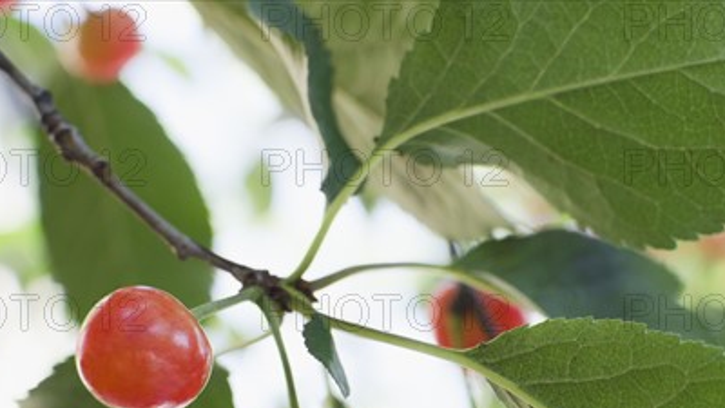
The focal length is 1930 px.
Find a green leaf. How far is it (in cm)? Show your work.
Pixel: (586, 280)
Edge pixels: (470, 251), (709, 334)
Apparent size = √((709 − 470)² + (334 − 251)²) = 253 px
Physical size ≈ 3.9 cm
Distance from the camera = focal length × physical size ÷ apparent size = 1930 × 3.9 ÷ 253 = 29.8 cm
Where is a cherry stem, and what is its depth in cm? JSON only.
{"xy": [280, 349], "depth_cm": 25.8}
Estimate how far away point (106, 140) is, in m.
0.360
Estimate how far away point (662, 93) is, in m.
0.256
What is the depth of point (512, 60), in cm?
26.2
